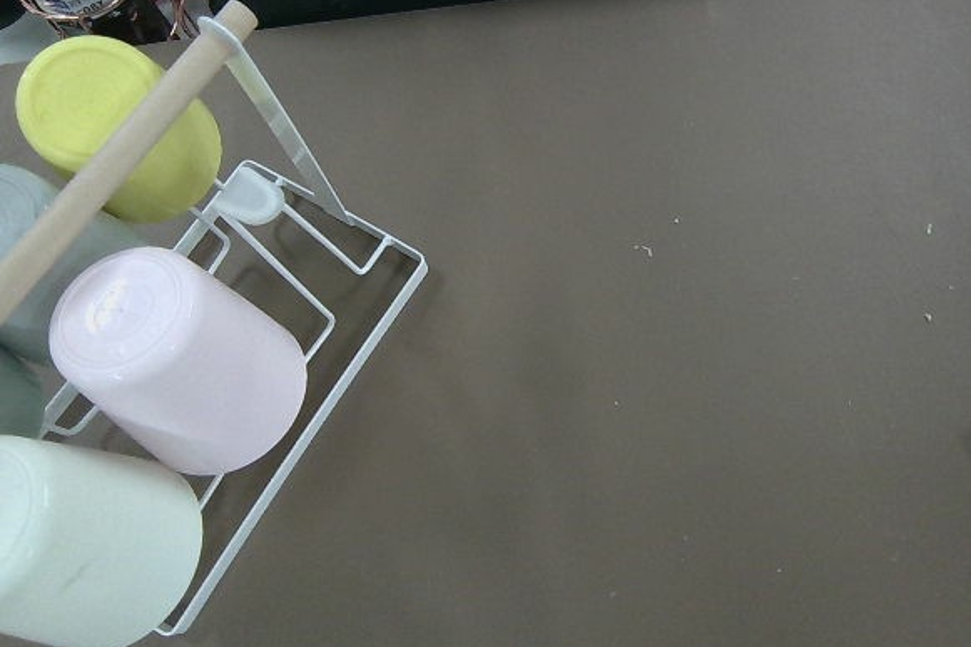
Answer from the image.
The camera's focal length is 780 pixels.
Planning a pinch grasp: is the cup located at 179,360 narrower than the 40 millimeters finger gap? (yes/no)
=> No
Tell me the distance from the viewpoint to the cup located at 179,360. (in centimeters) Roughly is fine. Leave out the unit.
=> 27
